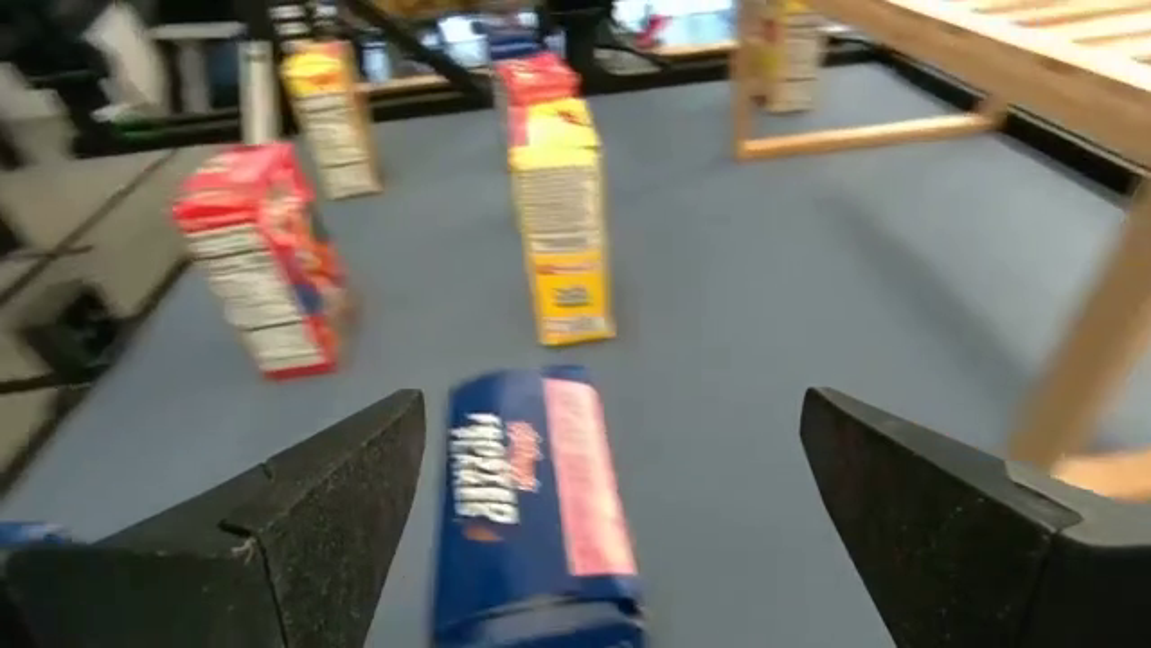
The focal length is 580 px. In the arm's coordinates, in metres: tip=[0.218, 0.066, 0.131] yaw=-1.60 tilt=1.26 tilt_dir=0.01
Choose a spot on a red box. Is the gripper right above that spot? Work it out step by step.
Red box: at (261, 249)
Spot straight below the gripper: (633, 493)
Error right in the image: about -0.186 m
Error up in the image: about 0.189 m
Image right, in the arm's axes = (cos(yaw), sin(yaw)) = (cos(-1.60), sin(-1.60)) = (-0.029, -1.000)
Image up, in the arm's axes = (-sin(yaw), cos(yaw)) = (1.000, -0.029)
Move = error right * image right + error up * image up = -0.186 * (-0.029, -1.000) + 0.189 * (1.000, -0.029) = (0.194, 0.181) m
Goal = tip + move = (0.218, 0.066) + (0.194, 0.181) = (0.412, 0.247) m
Distance to move = sqrt(0.194^2 + 0.181^2) = 0.265 m
Lined up (within 0.02 m)? 0.265 >= 0.02, so no
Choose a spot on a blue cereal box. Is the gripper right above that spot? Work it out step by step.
Blue cereal box: at (536, 582)
Spot straight below the gripper: (633, 493)
Error right in the image: about -0.019 m
Error up in the image: about -0.021 m
Image right, in the arm's axes = (cos(yaw), sin(yaw)) = (cos(-1.60), sin(-1.60)) = (-0.029, -1.000)
Image up, in the arm's axes = (-sin(yaw), cos(yaw)) = (1.000, -0.029)
Move = error right * image right + error up * image up = -0.019 * (-0.029, -1.000) + (-0.021) * (1.000, -0.029) = (-0.020, 0.020) m
Goal = tip + move = (0.218, 0.066) + (-0.020, 0.020) = (0.198, 0.086) m
Distance to move = sqrt((-0.020)^2 + 0.020^2) = 0.028 m
Lined up (within 0.02 m)? 0.028 >= 0.02, so no
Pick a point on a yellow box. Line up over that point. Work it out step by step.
Yellow box: at (553, 152)
Spot straight below the gripper: (633, 493)
Error right in the image: about -0.024 m
Error up in the image: about 0.198 m
Image right, in the arm's axes = (cos(yaw), sin(yaw)) = (cos(-1.60), sin(-1.60)) = (-0.029, -1.000)
Image up, in the arm's axes = (-sin(yaw), cos(yaw)) = (1.000, -0.029)
Move = error right * image right + error up * image up = -0.024 * (-0.029, -1.000) + 0.198 * (1.000, -0.029) = (0.199, 0.018) m
Goal = tip + move = (0.218, 0.066) + (0.199, 0.018) = (0.417, 0.084) m
Distance to move = sqrt(0.199^2 + 0.018^2) = 0.200 m
Already lined up (within 0.02 m)? 0.200 >= 0.02, so no
